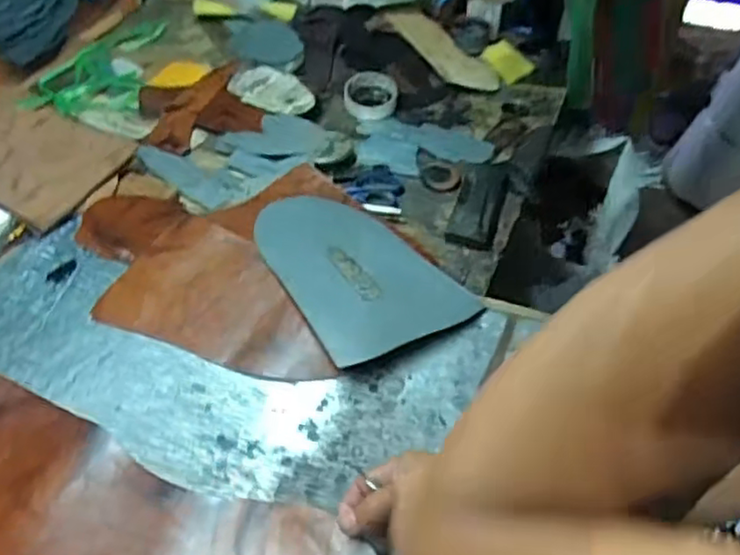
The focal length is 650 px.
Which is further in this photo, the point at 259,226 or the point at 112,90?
the point at 112,90

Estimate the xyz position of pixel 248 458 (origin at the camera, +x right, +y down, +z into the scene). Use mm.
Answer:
(-108, 161, 578)

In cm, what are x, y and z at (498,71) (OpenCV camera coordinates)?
(21.8, -35.0, 111.3)

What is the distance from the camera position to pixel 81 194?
2.670 ft

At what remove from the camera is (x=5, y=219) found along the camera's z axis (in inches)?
31.22

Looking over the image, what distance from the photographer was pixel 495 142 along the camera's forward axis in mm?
988

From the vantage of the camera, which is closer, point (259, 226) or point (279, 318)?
point (279, 318)

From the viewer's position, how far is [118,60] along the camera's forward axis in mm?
1150

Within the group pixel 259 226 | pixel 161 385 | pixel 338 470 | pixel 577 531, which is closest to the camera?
pixel 577 531

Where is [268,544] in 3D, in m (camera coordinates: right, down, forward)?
(-0.082, 0.214, 0.523)

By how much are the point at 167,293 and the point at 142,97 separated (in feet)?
1.45

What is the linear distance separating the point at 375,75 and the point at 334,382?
60.0 centimetres

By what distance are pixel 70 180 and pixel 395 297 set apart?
1.485 feet

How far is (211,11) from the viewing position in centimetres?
123.3

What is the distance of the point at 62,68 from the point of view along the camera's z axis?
107.8 centimetres

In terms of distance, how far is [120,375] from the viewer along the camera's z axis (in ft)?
2.12

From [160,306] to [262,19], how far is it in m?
0.73

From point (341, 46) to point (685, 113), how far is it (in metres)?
1.95

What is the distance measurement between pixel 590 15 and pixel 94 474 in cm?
100.8

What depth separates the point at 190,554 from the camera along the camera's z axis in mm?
517

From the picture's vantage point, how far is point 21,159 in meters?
0.83

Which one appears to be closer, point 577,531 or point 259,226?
point 577,531

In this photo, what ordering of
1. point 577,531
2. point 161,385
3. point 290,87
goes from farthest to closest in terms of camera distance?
point 290,87
point 161,385
point 577,531
